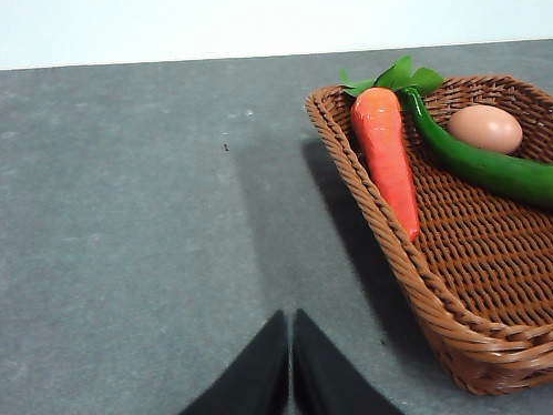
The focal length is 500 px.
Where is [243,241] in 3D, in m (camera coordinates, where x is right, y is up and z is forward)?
(-0.023, -0.024, 0.355)

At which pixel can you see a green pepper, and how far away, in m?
[499,170], 0.359 m

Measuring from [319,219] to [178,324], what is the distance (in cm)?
13.6

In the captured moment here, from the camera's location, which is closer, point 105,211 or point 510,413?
point 510,413

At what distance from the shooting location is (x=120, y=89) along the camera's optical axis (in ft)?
2.030

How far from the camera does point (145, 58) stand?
27.61 inches

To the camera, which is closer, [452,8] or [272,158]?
[272,158]

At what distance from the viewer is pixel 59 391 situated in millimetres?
256

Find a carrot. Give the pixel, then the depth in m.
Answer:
(387, 153), 0.357 m

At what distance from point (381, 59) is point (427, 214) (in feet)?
1.330

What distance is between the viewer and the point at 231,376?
0.294 feet

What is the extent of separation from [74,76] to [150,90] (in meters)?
0.124

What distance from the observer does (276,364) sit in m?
0.094

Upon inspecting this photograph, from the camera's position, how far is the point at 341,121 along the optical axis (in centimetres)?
41.6

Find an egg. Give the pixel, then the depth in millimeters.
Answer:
(485, 129), 398 millimeters

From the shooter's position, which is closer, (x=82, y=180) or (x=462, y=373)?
(x=462, y=373)

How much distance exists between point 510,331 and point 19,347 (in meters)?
0.248

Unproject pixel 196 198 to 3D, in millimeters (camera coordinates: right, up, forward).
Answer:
(-64, 8, 405)

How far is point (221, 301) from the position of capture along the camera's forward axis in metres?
0.306

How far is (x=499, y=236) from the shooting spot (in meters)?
0.330
